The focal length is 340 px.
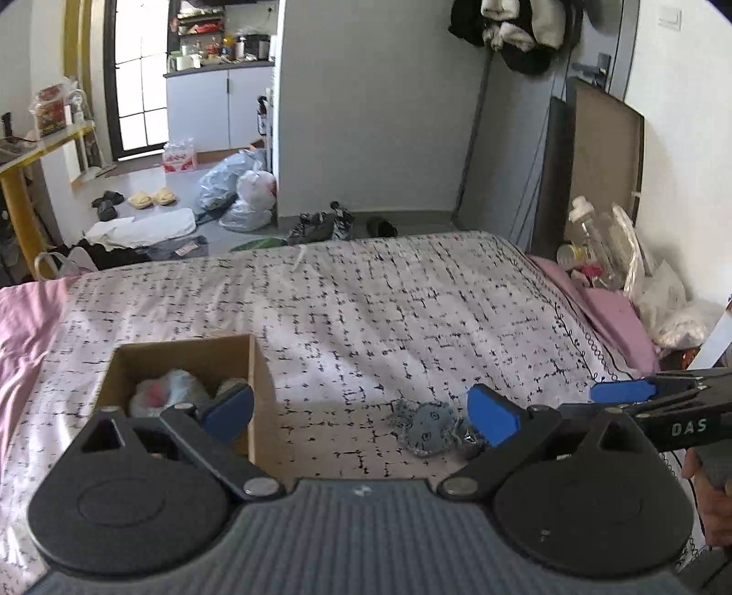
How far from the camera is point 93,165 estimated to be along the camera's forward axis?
2.19 m

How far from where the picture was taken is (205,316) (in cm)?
45.6

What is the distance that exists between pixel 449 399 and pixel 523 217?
1162 millimetres

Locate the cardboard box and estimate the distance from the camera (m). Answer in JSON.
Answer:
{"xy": [256, 366], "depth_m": 0.278}

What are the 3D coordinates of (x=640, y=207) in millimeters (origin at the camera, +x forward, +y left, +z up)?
(735, -840, 296)

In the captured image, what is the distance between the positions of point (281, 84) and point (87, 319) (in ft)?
3.85

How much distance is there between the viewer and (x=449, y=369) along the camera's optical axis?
423 millimetres

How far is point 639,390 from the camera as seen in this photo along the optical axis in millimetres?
184

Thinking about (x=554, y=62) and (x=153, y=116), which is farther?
(x=153, y=116)

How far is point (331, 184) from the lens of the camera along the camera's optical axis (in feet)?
4.96

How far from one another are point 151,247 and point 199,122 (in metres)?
1.35

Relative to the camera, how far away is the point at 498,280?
0.56 meters

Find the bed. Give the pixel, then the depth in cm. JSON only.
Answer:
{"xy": [411, 311], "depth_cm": 50.3}

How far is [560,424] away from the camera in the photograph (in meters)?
0.08

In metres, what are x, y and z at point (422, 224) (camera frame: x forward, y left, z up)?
(1.705, -0.317, 0.419)

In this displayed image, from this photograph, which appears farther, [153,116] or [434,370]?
[153,116]

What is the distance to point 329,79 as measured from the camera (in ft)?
3.85

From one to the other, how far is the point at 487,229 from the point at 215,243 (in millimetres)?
1278

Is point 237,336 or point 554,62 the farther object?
point 554,62
